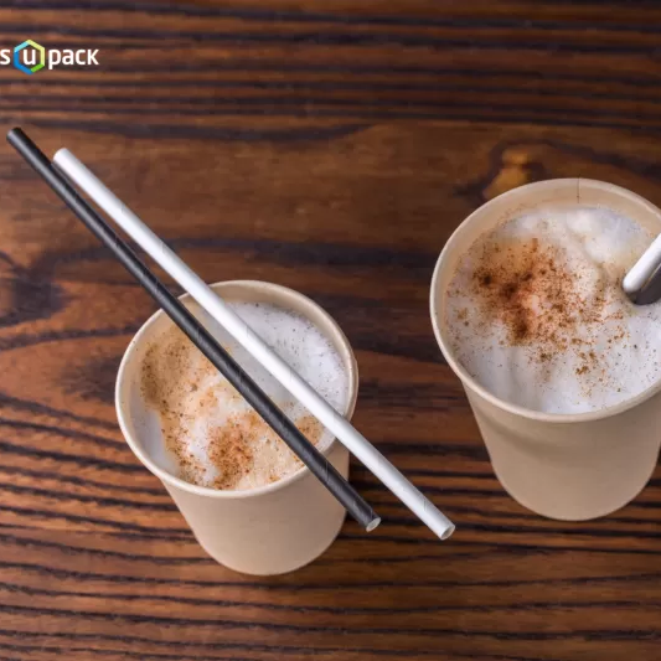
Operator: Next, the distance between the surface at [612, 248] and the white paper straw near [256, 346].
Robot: Approximately 13.1 centimeters
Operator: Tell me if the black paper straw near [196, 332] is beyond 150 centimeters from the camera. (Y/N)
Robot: N
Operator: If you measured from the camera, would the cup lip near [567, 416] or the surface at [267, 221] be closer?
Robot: The cup lip near [567, 416]
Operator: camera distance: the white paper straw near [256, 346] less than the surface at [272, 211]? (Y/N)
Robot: Y
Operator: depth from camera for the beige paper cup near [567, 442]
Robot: Approximately 68.5 centimeters
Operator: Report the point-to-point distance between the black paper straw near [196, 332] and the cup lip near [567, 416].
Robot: Approximately 12.6 centimeters
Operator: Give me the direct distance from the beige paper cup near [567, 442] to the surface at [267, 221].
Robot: Approximately 19.8 centimeters
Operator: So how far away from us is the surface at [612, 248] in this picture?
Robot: Approximately 70.8 centimeters
